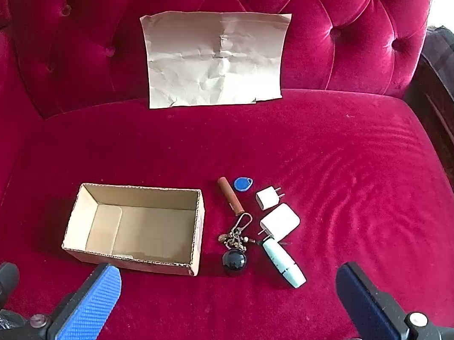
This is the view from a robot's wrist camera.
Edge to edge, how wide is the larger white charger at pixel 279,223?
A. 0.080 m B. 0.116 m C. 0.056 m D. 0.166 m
C
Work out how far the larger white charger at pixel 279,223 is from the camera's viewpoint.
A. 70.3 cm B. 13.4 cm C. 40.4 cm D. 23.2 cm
C
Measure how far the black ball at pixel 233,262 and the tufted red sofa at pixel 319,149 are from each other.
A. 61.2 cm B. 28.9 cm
B
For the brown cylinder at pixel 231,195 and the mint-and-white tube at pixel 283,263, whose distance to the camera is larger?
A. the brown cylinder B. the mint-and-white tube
A
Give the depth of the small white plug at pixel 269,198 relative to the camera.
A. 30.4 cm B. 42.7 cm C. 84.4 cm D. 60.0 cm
B
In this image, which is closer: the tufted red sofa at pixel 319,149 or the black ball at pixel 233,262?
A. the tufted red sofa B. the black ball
B
